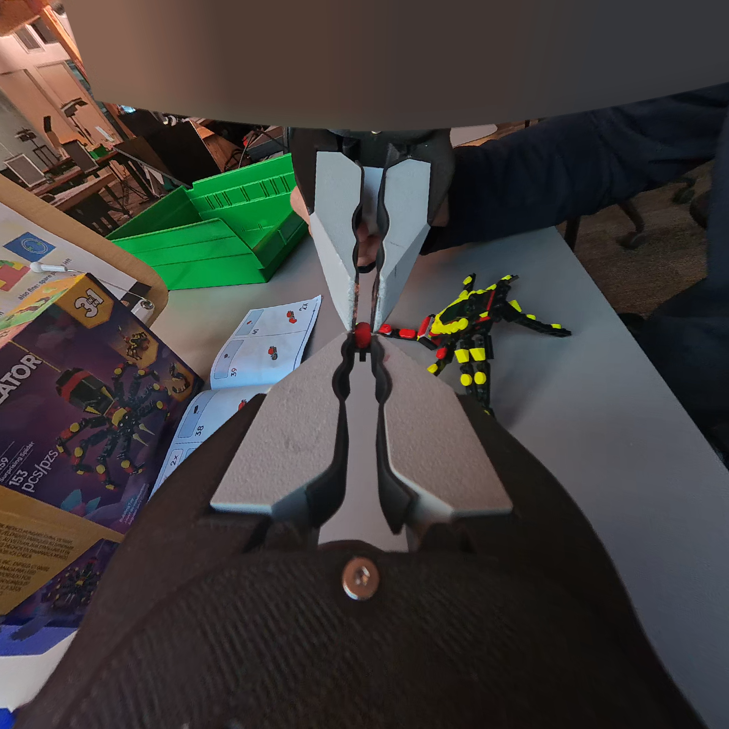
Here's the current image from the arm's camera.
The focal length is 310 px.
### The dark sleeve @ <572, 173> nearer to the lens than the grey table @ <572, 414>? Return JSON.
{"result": false}

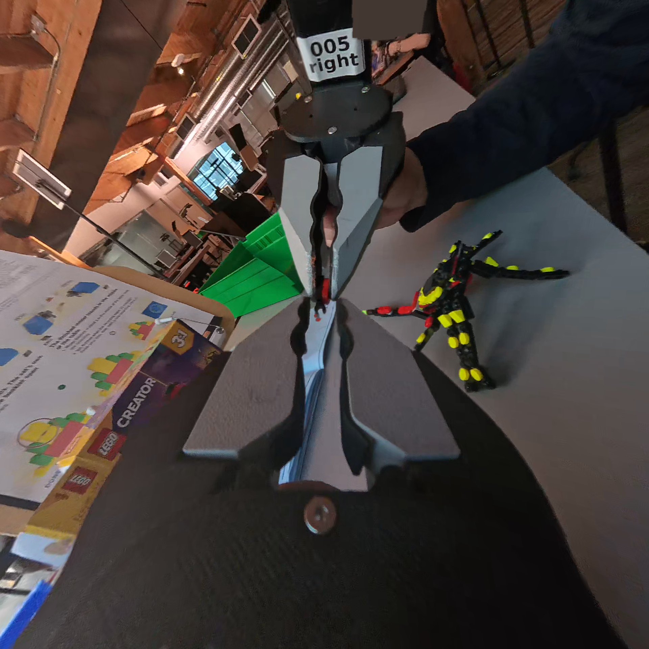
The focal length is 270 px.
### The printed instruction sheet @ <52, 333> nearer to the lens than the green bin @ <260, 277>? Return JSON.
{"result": true}

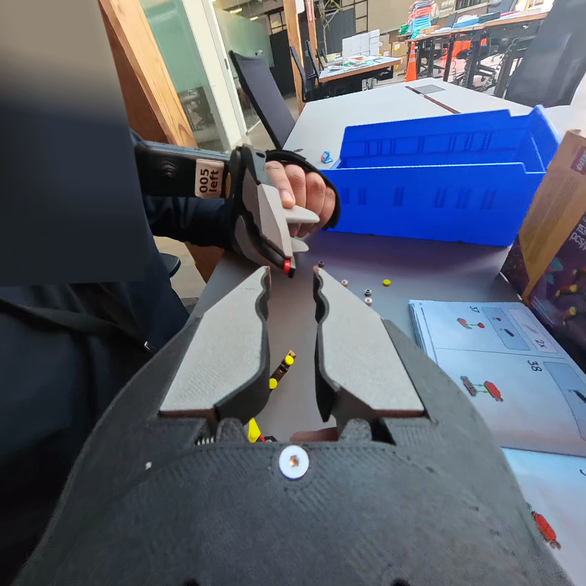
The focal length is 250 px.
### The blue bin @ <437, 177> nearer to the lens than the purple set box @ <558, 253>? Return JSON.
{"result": false}

